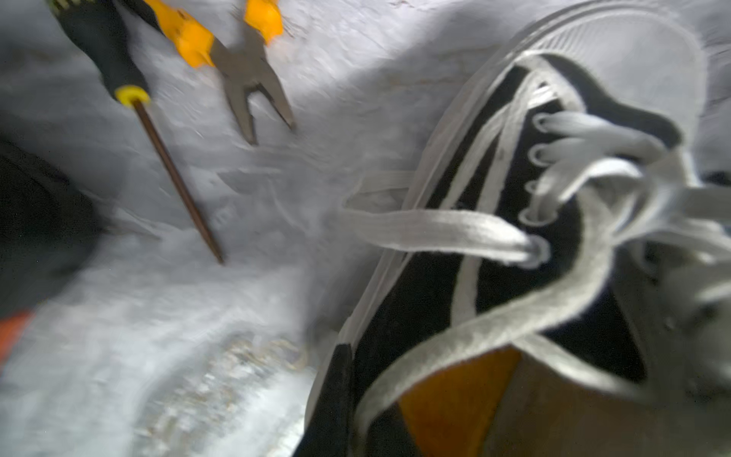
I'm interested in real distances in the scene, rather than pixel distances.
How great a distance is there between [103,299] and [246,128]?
0.120 m

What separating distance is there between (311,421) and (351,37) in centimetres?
18.2

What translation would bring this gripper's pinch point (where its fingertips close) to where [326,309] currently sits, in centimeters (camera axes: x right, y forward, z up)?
(-2.0, 6.1, -0.3)

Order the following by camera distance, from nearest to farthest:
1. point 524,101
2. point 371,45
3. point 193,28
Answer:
point 524,101 → point 193,28 → point 371,45

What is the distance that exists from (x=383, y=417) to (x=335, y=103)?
0.149m

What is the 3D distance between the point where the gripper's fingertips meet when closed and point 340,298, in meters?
0.063

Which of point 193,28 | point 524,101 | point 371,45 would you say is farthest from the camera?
point 371,45

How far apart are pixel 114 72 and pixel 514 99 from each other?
7.51 inches

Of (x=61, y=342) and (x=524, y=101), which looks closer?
(x=524, y=101)

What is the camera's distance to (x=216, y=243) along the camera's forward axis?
15.0 centimetres

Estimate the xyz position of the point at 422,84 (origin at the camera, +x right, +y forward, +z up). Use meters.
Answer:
(0.041, 0.166, 0.080)

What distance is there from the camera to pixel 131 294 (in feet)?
0.473

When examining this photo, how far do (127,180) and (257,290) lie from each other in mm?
94

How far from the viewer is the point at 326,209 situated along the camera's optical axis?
0.158 meters

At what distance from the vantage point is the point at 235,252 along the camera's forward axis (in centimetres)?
15.1

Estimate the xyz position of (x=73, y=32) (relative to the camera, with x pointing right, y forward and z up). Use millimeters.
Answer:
(-144, 128, 86)

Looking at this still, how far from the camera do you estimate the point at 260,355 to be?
0.151 meters

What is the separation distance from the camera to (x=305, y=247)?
15.6 centimetres

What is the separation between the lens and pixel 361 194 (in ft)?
0.527

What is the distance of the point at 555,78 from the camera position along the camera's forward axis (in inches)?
3.65

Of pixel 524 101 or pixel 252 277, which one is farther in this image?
pixel 252 277

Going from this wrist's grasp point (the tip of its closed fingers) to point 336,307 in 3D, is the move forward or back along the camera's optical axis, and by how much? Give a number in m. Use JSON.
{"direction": "forward", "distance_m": 0.061}

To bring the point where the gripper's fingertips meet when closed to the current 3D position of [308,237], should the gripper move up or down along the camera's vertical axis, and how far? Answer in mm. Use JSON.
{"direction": "up", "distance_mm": 38}

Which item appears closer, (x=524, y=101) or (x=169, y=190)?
(x=524, y=101)

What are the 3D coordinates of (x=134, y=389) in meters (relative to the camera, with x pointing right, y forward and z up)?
(-0.126, 0.143, -0.091)

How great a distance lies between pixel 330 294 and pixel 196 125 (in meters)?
0.123

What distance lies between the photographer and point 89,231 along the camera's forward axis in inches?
5.00
